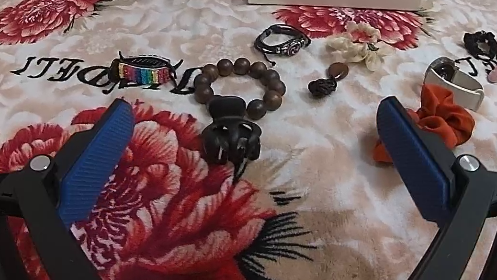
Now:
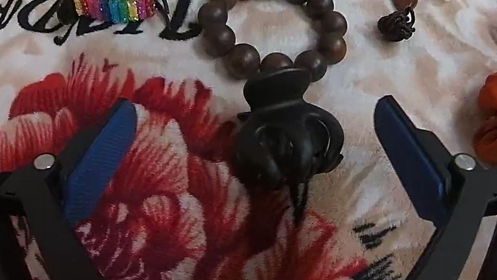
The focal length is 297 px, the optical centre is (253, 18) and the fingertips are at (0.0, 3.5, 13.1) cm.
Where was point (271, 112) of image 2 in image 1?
[222, 120]
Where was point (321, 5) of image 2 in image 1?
[269, 77]
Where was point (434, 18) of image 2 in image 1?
[360, 83]
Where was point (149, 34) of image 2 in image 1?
[164, 90]
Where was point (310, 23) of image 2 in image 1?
[263, 88]
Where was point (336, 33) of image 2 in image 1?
[276, 92]
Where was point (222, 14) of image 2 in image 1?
[207, 81]
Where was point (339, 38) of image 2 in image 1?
[278, 94]
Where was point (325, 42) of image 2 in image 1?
[267, 96]
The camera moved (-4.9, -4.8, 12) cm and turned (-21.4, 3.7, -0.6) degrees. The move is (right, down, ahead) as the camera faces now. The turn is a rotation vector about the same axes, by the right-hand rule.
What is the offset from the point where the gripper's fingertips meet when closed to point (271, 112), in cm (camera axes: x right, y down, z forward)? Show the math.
Same point in image 1: (222, 120)
Lens distortion: small
With the camera's turn undone = (222, 120) rotated by (21.4, -3.7, 0.6) degrees = (204, 5)
Disparity in y = 5 - 112 = -107 px
Pixels from centre = 5 - 18 = -13 px
Depth = (focal length * move down - pixels from centre * move ahead) / disparity = (297 * (-4.8) - (-13) * 12) / (-107) = (-1425.6 - (-156)) / (-107) = -1269.6 / (-107) = 11.9 cm
Right of the camera = (x - centre x) * depth / focal length = (271 - 253) * 11.9 / 297 = 0.7 cm
Down from the camera = (y - centre y) * depth / focal length = (112 - 18) * 11.9 / 297 = 3.8 cm
From the fingertips = (right, down, depth) - fingertips = (0.7, 3.8, 11.9) - (0.0, 3.5, 13.1) = (0.7, 0.3, -1.2) cm
If I closed now, would that point be between the fingertips? yes
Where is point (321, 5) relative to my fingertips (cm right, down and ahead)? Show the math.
Same point in image 1: (269, 77)
Lens distortion: small
With the camera's turn undone = (269, 77) rotated by (21.4, -3.7, 0.6) degrees = (250, -35)
Disparity in x = 250 - 321 = -71 px
Pixels from centre = 250 - 253 = -3 px
Depth = (focal length * move right - pixels from centre * move ahead) / disparity = (297 * (-4.9) - (-3) * 12) / (-71) = (-1455.3 - (-36)) / (-71) = -1419.3 / (-71) = 20.0 cm
Right of the camera = (x - centre x) * depth / focal length = (321 - 253) * 20.0 / 297 = 4.6 cm
Down from the camera = (y - centre y) * depth / focal length = (5 - 18) * 20.0 / 297 = -0.9 cm
From the fingertips = (right, down, depth) - fingertips = (4.6, -0.9, 20.0) - (0.0, 3.5, 13.1) = (4.6, -4.4, 6.9) cm
If I closed now, would that point be between the fingertips? no
